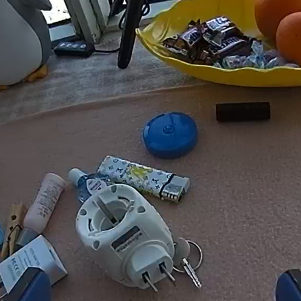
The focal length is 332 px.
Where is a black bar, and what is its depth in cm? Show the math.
Position in the image: (242, 111)
Endpoints: (215, 113), (270, 111)
Size in the image = sqrt((270 - 215)^2 + (113 - 111)^2) = 55 px
Physical size: about 5.2 cm
Distance = focal length * physical size / size in the image = 332 * 5.2 / 55 = 31.4 cm
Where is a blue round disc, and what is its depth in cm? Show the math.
Position in the image: (170, 135)
Endpoints: (143, 140), (197, 131)
Size in the image = sqrt((197 - 143)^2 + (140 - 131)^2) = 55 px
Physical size: about 5.0 cm
Distance = focal length * physical size / size in the image = 332 * 5.0 / 55 = 30.2 cm
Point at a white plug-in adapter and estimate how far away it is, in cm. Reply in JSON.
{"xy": [126, 234], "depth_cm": 20.0}
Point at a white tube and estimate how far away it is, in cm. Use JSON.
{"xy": [46, 199], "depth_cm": 27.3}
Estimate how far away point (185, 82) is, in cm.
36.2
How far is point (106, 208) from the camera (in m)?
0.229
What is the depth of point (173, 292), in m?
0.222
